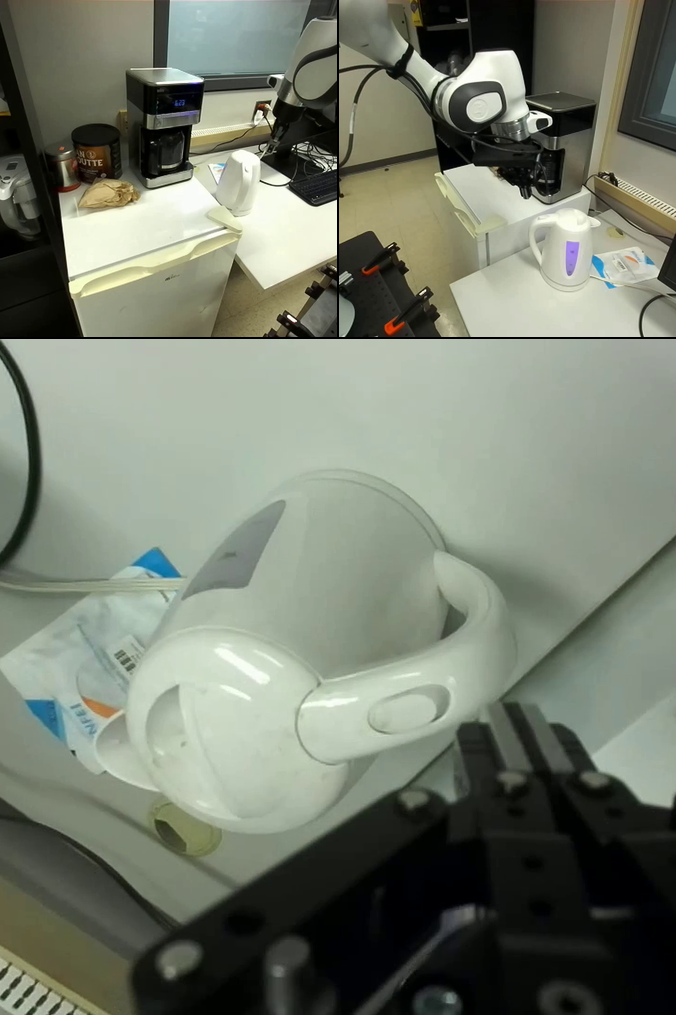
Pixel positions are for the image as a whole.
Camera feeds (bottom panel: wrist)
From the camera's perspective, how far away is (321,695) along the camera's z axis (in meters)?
0.29

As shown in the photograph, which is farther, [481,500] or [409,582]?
[481,500]

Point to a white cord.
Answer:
(84,586)

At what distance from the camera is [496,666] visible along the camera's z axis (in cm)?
29.3

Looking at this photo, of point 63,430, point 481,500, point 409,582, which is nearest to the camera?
point 409,582

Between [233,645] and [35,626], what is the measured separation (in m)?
0.38

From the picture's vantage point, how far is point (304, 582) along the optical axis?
33.5cm

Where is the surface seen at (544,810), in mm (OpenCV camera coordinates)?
(37, 24, 119)

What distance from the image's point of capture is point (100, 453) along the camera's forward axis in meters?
0.52

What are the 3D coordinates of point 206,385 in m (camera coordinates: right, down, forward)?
(-0.089, -0.200, 0.480)

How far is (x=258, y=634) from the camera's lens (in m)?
0.30

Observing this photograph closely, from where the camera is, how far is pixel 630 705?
36.2 cm

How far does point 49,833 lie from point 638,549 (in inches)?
23.59

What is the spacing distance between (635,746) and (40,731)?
20.86 inches

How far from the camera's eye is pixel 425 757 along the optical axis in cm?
55.8

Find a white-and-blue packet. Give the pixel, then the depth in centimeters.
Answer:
(77, 663), 61.3 centimeters

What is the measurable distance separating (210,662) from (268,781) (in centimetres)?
5.8

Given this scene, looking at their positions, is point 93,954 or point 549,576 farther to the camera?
point 93,954

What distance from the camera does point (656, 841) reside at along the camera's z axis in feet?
0.34
